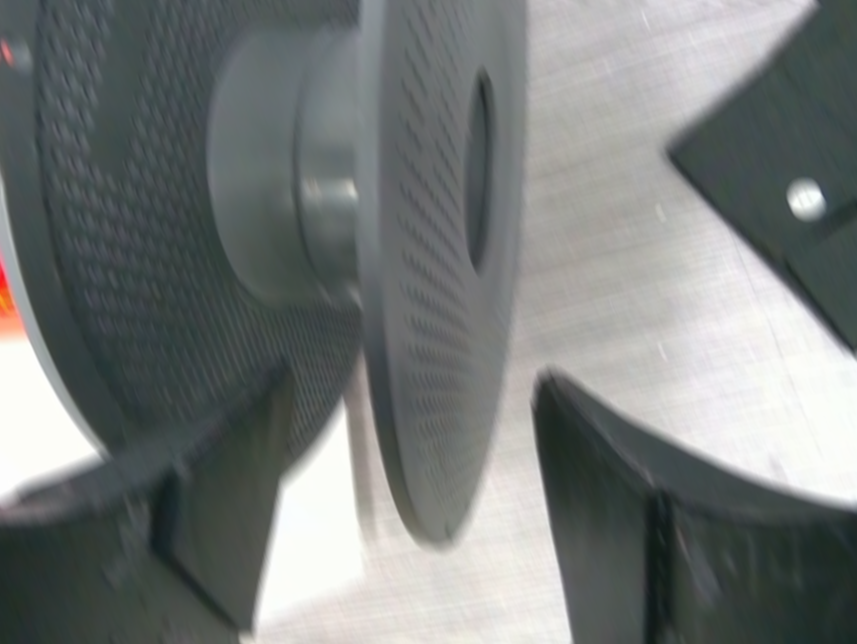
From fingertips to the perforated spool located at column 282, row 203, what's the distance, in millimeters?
53
